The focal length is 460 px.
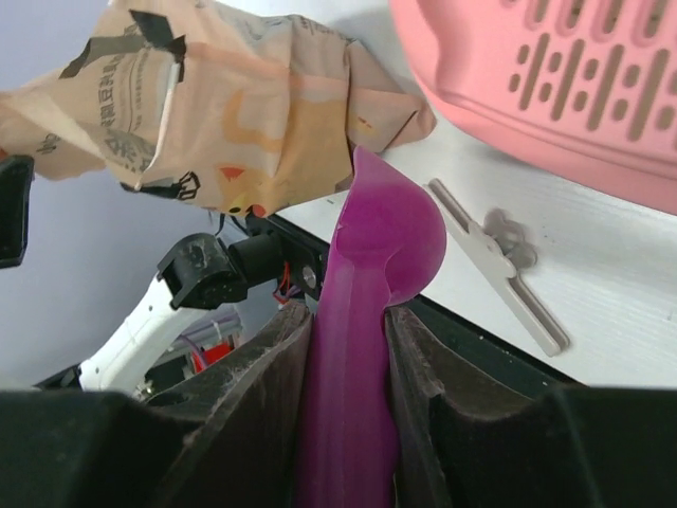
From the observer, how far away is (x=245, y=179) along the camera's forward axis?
1.138ft

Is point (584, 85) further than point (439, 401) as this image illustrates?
Yes

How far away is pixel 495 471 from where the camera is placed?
44mm

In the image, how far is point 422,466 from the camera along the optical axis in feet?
0.22

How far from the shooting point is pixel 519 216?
28.7 centimetres

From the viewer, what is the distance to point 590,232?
25.0 cm

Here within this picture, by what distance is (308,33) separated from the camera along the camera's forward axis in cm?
32.5

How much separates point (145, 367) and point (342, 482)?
1.859ft

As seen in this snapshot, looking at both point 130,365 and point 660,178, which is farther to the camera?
point 130,365

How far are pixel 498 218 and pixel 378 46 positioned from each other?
163 millimetres

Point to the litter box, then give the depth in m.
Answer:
[652, 106], 0.127 m

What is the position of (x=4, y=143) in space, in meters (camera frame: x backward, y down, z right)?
(-0.292, -0.070, -0.210)

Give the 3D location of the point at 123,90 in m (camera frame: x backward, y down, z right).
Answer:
(-0.251, -0.089, -0.117)

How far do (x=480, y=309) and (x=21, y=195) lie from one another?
0.34 m

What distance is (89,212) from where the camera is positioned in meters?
0.75

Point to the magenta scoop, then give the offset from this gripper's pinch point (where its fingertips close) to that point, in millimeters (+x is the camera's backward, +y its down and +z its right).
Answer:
(353, 349), offset (22, 9, 1)

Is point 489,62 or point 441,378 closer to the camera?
point 441,378

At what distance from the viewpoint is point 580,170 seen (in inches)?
6.25

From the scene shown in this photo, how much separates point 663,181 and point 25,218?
0.38 meters
